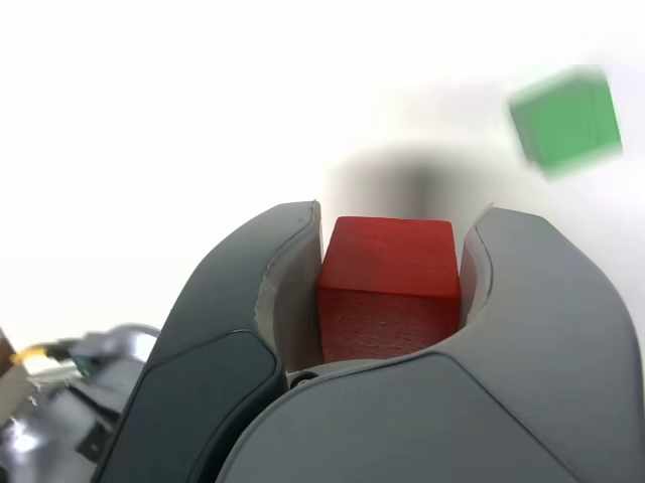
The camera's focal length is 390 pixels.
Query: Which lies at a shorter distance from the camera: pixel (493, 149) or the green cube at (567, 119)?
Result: the green cube at (567, 119)
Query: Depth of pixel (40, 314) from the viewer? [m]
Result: about 0.400 metres
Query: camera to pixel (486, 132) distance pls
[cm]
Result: about 26.0 centimetres
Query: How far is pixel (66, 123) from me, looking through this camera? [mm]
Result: about 300 millimetres
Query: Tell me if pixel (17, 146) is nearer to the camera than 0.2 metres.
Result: no
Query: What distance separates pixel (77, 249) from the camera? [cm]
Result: about 35.5 centimetres
